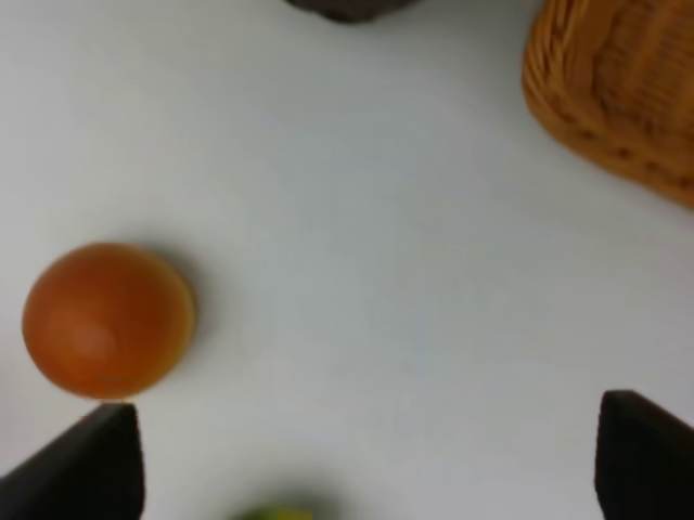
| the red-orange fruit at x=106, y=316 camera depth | 24 cm. |
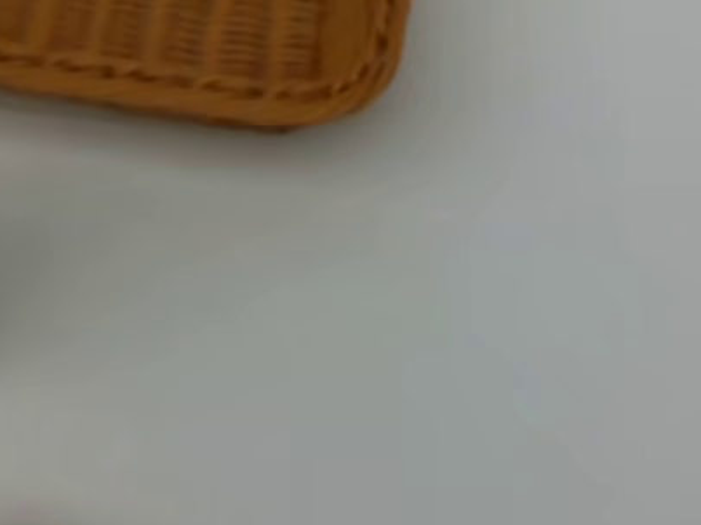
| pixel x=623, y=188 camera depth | 46 cm. |
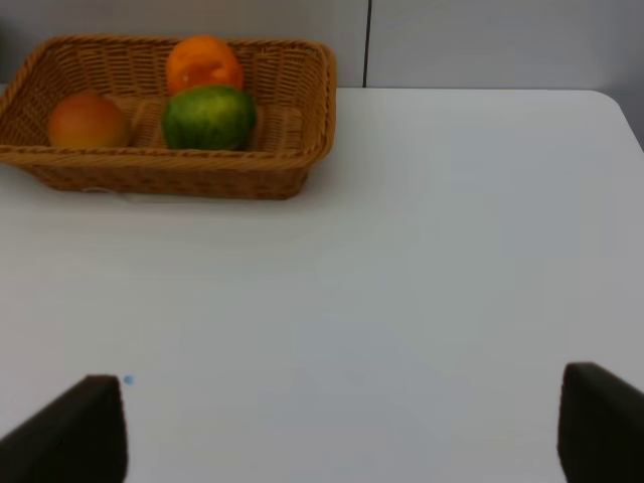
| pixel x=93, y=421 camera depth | 10 cm. |
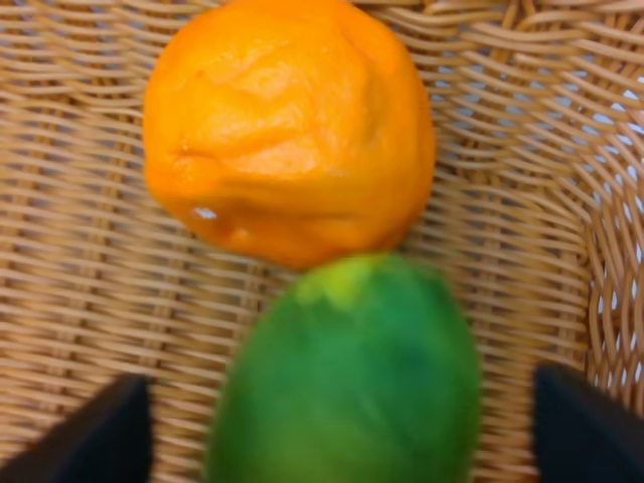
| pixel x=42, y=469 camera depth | 8 cm. |
